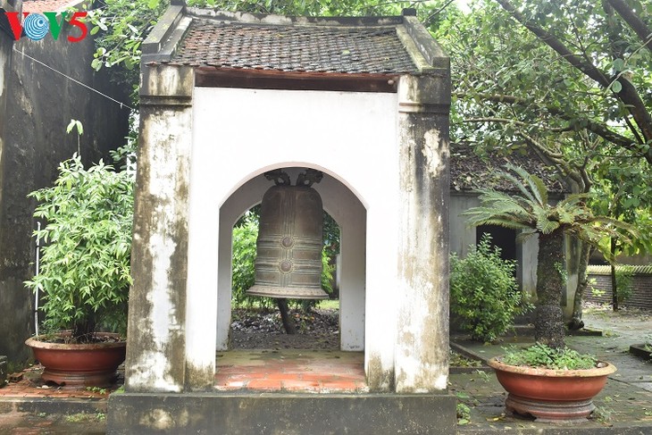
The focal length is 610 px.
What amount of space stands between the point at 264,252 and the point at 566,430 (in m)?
3.83

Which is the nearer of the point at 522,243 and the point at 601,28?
the point at 601,28

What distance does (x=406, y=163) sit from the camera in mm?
6414

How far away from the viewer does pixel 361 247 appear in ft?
29.5

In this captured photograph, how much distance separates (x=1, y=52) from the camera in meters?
7.64

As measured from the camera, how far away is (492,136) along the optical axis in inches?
457

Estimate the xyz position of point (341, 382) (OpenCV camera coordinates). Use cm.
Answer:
(17, 178, 662)

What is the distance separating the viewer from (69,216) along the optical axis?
24.3 feet

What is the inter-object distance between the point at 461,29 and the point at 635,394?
793 cm

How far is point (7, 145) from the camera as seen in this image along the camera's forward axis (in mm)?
8258

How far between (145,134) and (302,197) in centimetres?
212

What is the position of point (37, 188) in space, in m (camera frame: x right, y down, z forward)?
(-4.27, -0.44, 9.11)

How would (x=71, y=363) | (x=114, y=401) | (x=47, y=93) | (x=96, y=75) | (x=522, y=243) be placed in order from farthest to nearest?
(x=522, y=243), (x=96, y=75), (x=47, y=93), (x=71, y=363), (x=114, y=401)

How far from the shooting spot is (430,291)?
633 centimetres

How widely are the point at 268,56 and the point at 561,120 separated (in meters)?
5.88

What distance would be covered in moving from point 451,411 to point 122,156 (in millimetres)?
8326

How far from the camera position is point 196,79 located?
6891mm

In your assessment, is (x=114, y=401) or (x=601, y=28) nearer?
(x=114, y=401)

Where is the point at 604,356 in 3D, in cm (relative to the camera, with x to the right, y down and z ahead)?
(522, 262, 1154)

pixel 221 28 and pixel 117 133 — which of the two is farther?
pixel 117 133

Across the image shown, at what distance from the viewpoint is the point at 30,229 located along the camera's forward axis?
29.1 feet

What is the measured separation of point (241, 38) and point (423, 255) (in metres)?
3.75

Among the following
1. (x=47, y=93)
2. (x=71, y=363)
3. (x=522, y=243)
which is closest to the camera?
(x=71, y=363)
